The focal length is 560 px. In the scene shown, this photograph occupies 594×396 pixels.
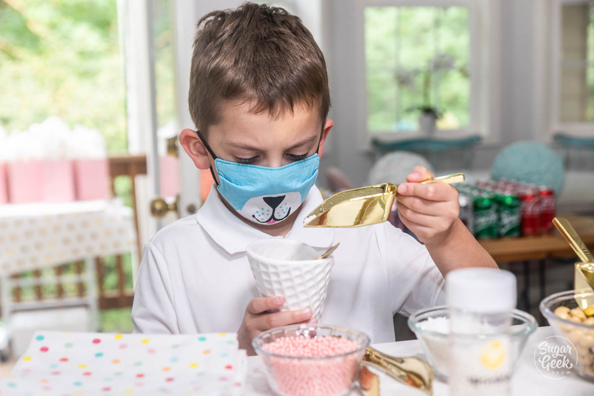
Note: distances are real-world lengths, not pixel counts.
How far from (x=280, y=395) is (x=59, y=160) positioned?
2.96m

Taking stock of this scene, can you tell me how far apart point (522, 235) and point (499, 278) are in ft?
5.69

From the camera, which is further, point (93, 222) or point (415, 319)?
point (93, 222)

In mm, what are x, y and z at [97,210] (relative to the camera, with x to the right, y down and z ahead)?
(-1044, 66, 2926)

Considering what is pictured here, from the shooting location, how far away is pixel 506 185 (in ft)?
6.95

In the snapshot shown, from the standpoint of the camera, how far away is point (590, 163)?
13.0ft

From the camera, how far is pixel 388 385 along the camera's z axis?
0.55 meters

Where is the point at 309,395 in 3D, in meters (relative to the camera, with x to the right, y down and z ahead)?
(0.01, 0.18, 0.50)

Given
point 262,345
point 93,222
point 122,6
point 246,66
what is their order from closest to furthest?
point 262,345, point 246,66, point 93,222, point 122,6

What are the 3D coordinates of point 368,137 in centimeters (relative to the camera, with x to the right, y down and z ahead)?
(55, -47, 430)

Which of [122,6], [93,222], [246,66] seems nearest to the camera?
[246,66]

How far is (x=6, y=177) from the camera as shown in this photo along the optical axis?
9.89ft

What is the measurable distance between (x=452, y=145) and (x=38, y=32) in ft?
14.6

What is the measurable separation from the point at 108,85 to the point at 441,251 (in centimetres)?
585

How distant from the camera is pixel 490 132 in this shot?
4441 mm

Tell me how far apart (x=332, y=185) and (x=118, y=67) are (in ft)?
13.9

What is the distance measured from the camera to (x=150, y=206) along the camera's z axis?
55.3 inches

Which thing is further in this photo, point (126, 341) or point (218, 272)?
point (218, 272)

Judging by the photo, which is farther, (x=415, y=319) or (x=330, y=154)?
(x=330, y=154)

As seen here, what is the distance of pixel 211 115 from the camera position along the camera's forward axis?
80 cm

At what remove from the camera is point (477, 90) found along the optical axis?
4.50 meters

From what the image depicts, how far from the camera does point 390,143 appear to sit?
4016 mm

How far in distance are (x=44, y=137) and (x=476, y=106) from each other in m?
3.22
